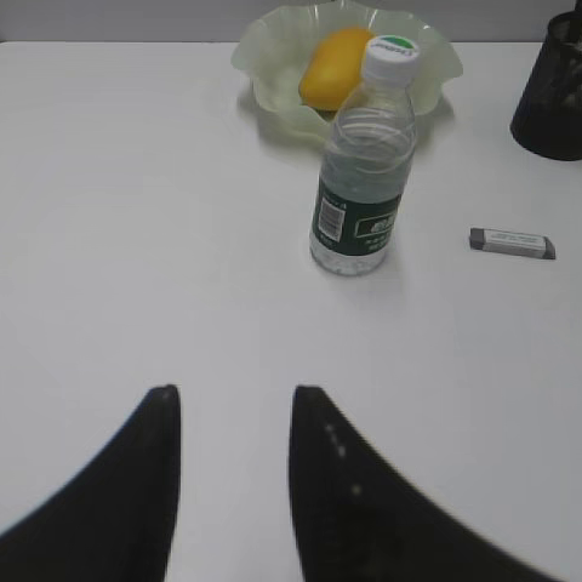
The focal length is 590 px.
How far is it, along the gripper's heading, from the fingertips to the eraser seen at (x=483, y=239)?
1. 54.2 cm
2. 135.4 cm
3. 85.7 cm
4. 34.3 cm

4

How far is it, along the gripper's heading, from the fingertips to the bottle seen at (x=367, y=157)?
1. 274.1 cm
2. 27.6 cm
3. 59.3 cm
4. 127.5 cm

2

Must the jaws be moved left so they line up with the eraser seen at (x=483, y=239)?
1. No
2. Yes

1

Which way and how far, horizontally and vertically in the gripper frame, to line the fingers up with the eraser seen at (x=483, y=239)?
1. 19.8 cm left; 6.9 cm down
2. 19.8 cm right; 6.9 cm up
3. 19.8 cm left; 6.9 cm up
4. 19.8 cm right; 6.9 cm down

4

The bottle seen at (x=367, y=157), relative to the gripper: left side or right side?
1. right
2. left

1

